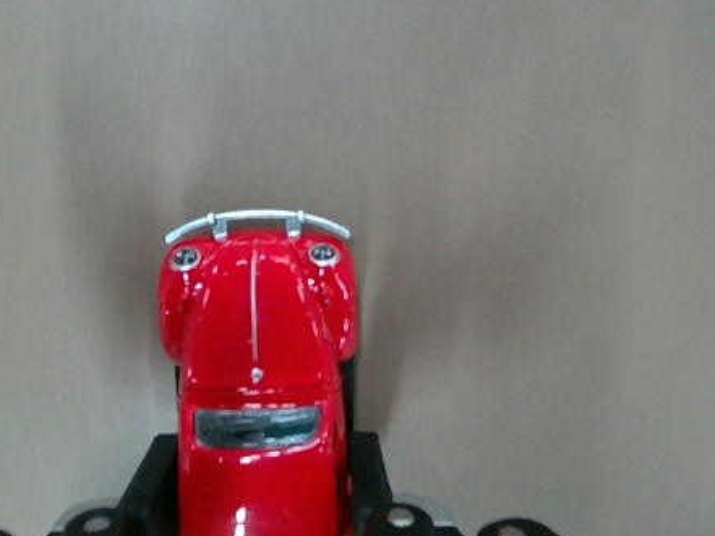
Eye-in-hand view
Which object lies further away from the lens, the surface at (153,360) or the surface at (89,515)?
That would be the surface at (153,360).
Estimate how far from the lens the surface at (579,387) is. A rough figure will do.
Around 7 inches.
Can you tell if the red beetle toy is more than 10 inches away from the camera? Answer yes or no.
No.
